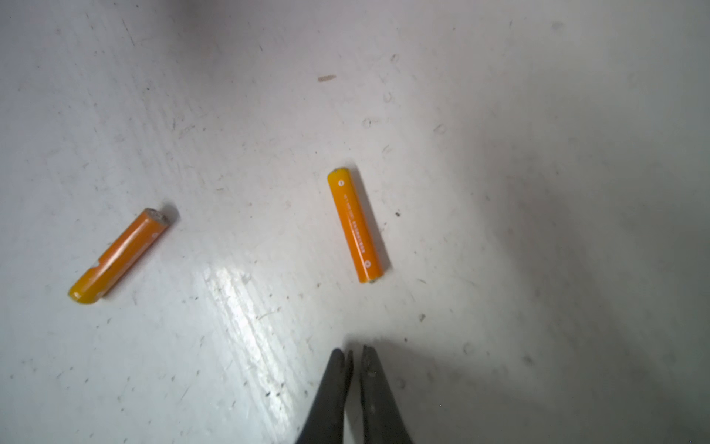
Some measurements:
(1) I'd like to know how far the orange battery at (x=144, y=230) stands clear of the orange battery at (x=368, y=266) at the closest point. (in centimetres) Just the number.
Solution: 7.0
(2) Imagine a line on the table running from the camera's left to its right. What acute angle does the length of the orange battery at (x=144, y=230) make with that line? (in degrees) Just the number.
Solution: 48
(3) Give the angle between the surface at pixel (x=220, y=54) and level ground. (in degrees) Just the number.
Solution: 0
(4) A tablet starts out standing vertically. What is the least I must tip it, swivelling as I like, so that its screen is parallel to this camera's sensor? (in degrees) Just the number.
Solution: 82
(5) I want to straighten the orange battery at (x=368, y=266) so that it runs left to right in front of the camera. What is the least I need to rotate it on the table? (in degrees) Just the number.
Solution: 71
